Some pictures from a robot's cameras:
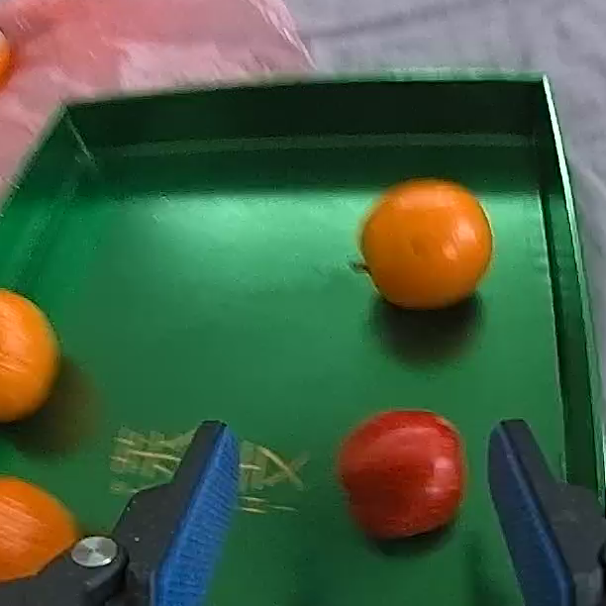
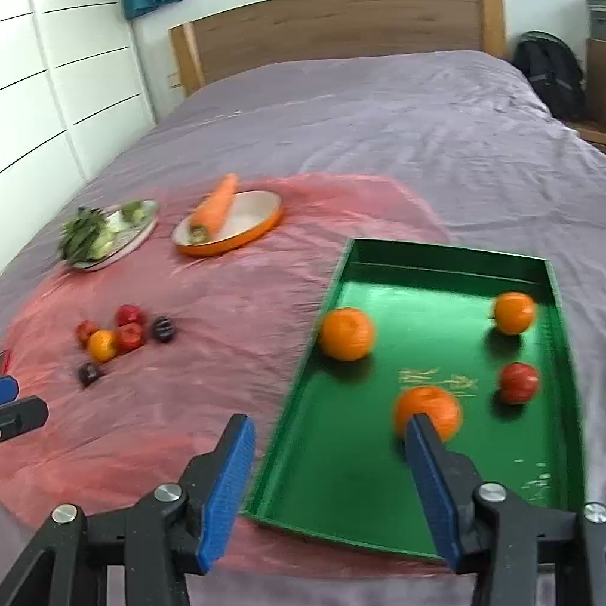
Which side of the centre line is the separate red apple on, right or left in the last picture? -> right
